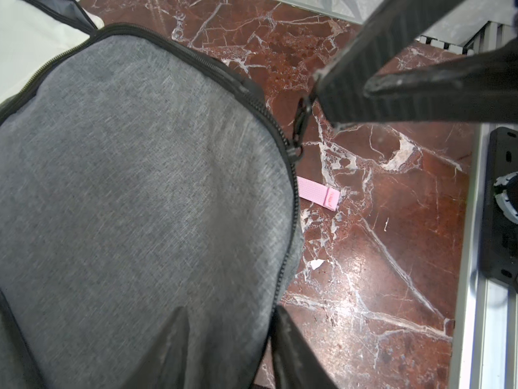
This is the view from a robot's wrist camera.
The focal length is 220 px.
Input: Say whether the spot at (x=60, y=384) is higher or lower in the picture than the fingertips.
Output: Lower
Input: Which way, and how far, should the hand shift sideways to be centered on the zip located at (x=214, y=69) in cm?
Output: Left by 0.9 centimeters
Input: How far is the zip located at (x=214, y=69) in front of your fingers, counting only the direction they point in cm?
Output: 9.6 centimeters
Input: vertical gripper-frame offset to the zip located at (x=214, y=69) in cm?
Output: Up by 9.1 centimeters
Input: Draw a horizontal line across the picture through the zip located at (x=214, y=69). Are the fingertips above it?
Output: No
